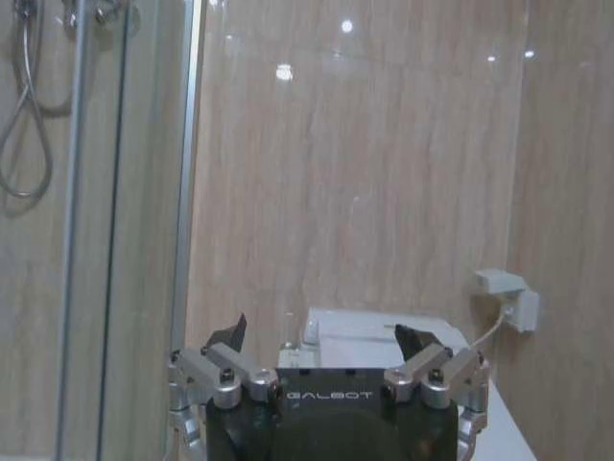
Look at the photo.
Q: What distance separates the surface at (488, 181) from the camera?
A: 105.9 centimetres from the camera.
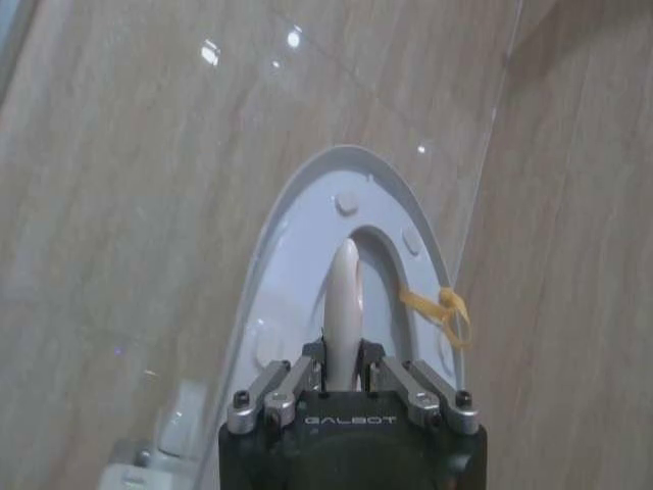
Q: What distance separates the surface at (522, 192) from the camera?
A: 89.0 centimetres from the camera.
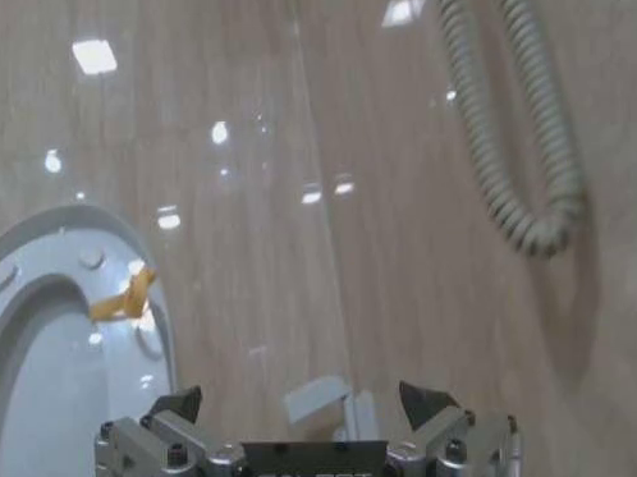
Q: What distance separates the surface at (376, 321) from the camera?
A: 64.5 centimetres from the camera.
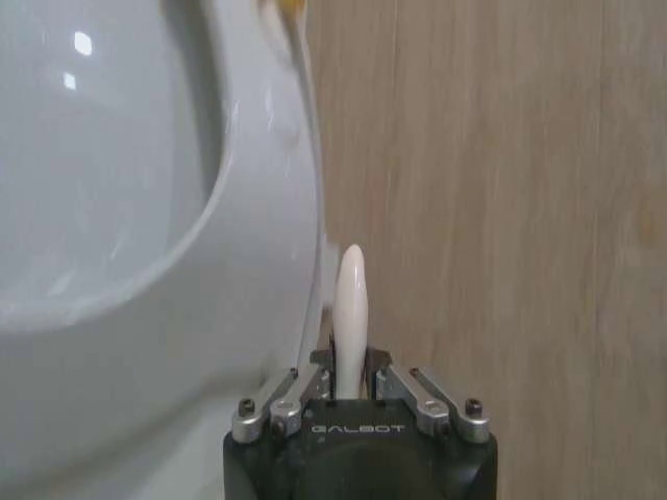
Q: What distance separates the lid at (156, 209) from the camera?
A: 24.8 centimetres from the camera.
